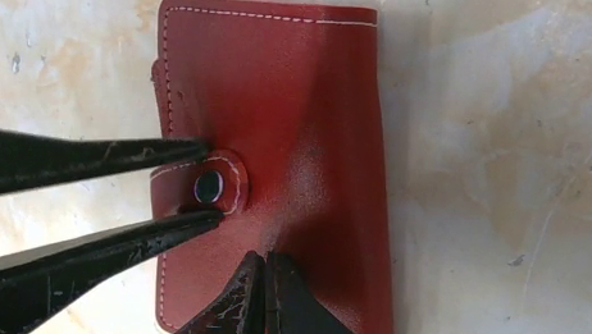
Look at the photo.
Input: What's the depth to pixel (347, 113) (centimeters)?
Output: I'd say 13.3 centimeters.
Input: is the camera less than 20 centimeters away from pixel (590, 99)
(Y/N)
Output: Y
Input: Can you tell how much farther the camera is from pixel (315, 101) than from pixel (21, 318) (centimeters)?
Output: About 2.6 centimeters further away.
